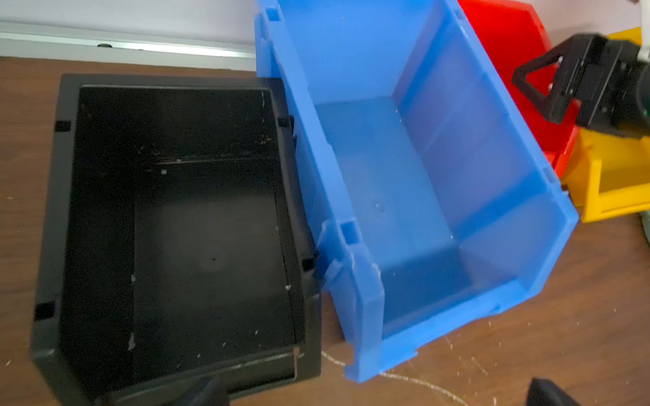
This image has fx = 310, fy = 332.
The distance from the camera to the point at 428,119 is 30.6 cm.
Measured from the camera, the farther of the point at 232,219 and the point at 128,59 is the point at 128,59.
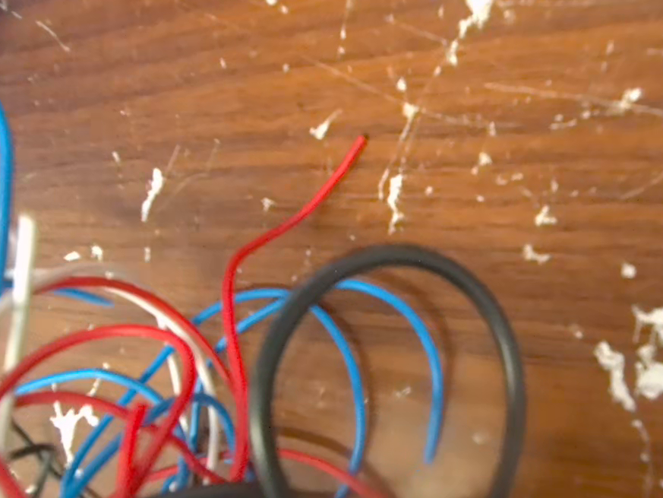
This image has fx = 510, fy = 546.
The distance from the camera to the point at 554,328 is 9.0 cm.
Measured from the camera, the farther of the point at 197,78 and the point at 608,40 is the point at 197,78.
